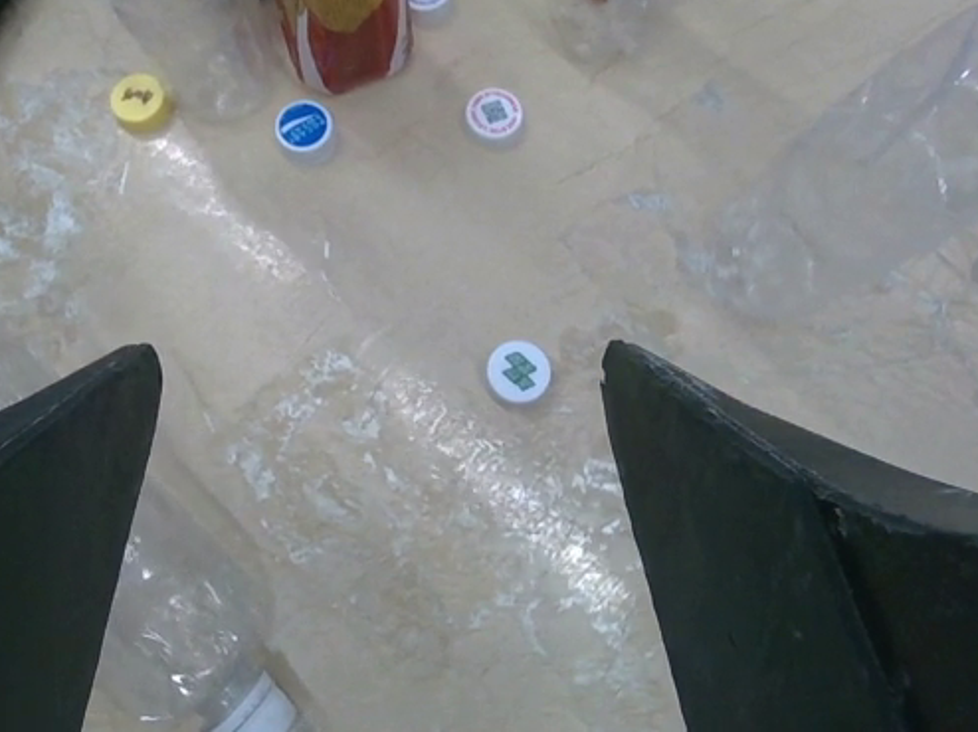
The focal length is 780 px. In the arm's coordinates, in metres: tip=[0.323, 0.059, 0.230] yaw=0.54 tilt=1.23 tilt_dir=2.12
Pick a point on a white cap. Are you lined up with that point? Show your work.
White cap: at (517, 370)
Spot straight below the gripper: (398, 476)
Offset right in the image: about 0.055 m
Offset up in the image: about 0.045 m
Image right, in the arm's axes = (cos(yaw), sin(yaw)) = (cos(0.54), sin(0.54)) = (0.858, 0.514)
Image up, in the arm's axes = (-sin(yaw), cos(yaw)) = (-0.514, 0.858)
Move = offset right * image right + offset up * image up = 0.055 * (0.858, 0.514) + 0.045 * (-0.514, 0.858) = (0.024, 0.067) m
Goal = tip + move = (0.323, 0.059) + (0.024, 0.067) = (0.347, 0.126) m
Length of the move = sqrt(0.024^2 + 0.067^2) = 0.071 m
Lined up (within 0.02 m)? 0.071 >= 0.02, so no
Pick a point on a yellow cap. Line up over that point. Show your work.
Yellow cap: at (139, 99)
Spot straight below the gripper: (398, 476)
Offset right in the image: about -0.133 m
Offset up in the image: about 0.188 m
Image right, in the arm's axes = (cos(yaw), sin(yaw)) = (cos(0.54), sin(0.54)) = (0.858, 0.514)
Image up, in the arm's axes = (-sin(yaw), cos(yaw)) = (-0.514, 0.858)
Move = offset right * image right + offset up * image up = -0.133 * (0.858, 0.514) + 0.188 * (-0.514, 0.858) = (-0.211, 0.093) m
Goal = tip + move = (0.323, 0.059) + (-0.211, 0.093) = (0.112, 0.152) m
Length of the move = sqrt((-0.211)^2 + 0.093^2) = 0.231 m
Lined up already (within 0.02 m)? 0.231 >= 0.02, so no
